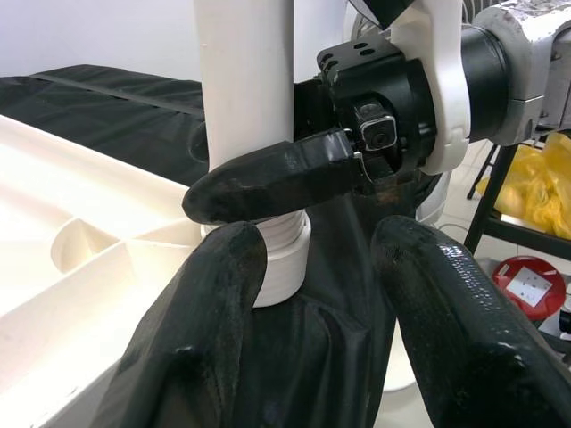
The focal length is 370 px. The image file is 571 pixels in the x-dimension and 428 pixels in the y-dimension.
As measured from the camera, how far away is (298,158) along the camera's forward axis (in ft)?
0.405

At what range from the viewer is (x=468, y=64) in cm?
13.5

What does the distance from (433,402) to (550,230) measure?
0.934 metres

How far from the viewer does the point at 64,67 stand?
1.723 feet

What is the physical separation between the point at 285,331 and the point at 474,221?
0.836 m

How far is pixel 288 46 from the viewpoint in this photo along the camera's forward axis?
13.6 centimetres

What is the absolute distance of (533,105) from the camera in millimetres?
138

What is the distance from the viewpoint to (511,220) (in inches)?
33.36

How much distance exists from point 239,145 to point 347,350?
0.351 ft

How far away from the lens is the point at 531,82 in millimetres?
133

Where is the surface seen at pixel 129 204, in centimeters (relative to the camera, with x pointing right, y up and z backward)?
(-8.5, 0.6, -19.7)

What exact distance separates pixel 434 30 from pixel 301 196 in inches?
2.62

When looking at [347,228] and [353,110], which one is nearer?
[353,110]

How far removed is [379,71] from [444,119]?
0.095 ft

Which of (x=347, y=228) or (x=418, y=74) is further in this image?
(x=347, y=228)

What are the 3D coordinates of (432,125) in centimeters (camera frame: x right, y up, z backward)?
(5.2, 3.3, -13.1)

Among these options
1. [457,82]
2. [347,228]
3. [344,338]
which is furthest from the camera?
[347,228]

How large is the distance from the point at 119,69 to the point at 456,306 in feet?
2.187

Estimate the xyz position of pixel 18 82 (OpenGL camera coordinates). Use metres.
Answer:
(-0.361, 0.180, -0.487)

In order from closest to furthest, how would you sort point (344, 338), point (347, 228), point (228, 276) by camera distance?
point (228, 276), point (344, 338), point (347, 228)

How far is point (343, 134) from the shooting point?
0.415ft

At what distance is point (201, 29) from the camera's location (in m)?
0.132
